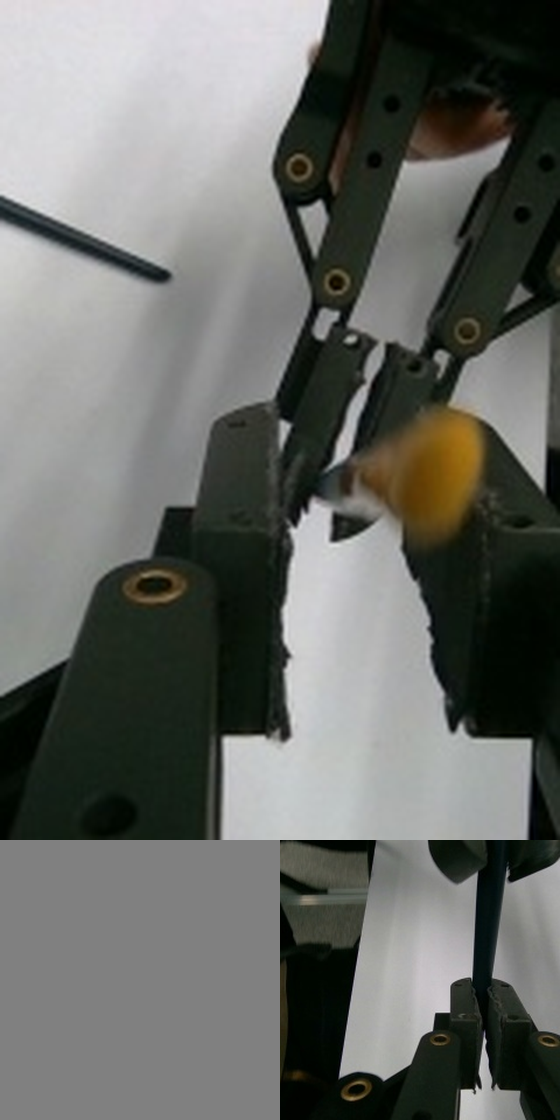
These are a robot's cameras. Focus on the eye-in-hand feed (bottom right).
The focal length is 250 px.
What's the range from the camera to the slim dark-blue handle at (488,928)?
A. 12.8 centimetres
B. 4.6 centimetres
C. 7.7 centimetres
C
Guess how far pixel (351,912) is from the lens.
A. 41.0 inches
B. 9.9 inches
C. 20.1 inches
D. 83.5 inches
A
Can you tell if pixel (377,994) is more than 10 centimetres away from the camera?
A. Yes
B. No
A
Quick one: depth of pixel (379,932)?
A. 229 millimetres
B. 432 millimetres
A
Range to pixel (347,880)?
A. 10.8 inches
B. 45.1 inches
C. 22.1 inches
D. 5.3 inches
B
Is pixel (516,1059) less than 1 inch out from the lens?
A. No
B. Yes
A
